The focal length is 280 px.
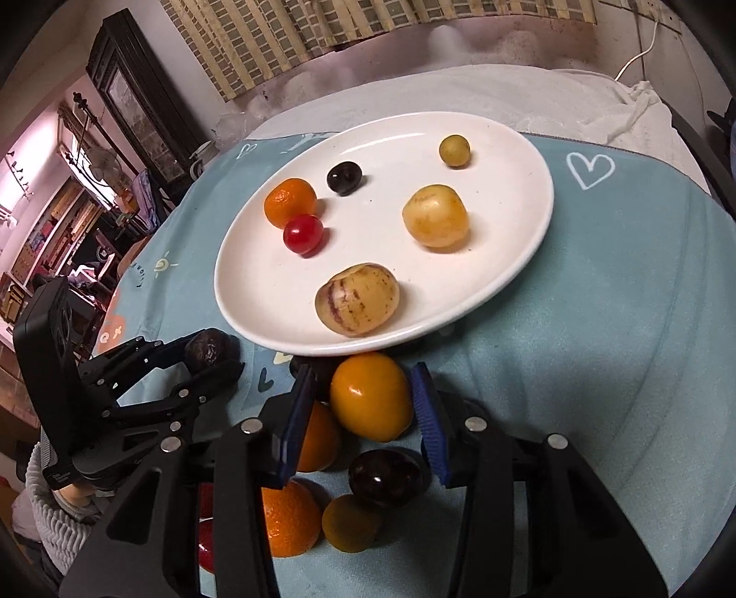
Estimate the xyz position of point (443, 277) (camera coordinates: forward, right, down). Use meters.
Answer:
(0.153, 0.044, -0.013)

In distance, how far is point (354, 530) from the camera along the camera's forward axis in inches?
3.49

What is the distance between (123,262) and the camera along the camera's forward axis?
1.560 meters

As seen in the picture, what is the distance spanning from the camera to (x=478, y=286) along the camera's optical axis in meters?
0.120

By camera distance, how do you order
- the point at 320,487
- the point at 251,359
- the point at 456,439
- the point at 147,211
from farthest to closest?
the point at 147,211 > the point at 251,359 > the point at 320,487 > the point at 456,439

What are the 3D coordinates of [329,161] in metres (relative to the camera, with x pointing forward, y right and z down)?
(0.271, -0.037, -0.146)

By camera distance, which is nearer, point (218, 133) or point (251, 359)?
point (251, 359)

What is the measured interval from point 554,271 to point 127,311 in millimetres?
502

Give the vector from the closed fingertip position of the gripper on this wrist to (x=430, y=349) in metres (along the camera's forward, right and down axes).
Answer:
(0.012, 0.033, -0.012)

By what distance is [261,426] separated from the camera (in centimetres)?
7.4

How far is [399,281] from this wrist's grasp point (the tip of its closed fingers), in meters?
0.062

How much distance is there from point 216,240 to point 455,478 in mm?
345

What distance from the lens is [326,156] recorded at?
0.890 feet

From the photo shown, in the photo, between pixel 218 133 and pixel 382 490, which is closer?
pixel 382 490

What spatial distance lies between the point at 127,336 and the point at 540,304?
17.61 inches

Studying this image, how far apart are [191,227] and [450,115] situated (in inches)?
15.21

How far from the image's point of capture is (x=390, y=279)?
132mm

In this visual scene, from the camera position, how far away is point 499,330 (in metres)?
0.130

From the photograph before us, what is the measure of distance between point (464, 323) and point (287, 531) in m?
0.133

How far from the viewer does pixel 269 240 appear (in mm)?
243

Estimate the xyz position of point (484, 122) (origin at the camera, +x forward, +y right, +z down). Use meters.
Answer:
(0.187, 0.101, -0.150)

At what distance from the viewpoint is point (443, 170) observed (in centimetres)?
21.0

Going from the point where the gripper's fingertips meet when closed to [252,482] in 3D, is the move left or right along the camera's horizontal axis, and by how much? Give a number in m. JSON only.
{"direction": "left", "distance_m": 0.028}

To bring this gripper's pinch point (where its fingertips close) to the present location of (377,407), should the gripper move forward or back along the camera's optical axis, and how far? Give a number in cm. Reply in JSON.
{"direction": "back", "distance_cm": 2.2}

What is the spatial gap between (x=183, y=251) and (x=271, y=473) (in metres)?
0.381

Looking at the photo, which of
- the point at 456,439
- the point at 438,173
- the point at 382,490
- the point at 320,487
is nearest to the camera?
the point at 456,439

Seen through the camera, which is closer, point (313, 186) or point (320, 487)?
point (320, 487)
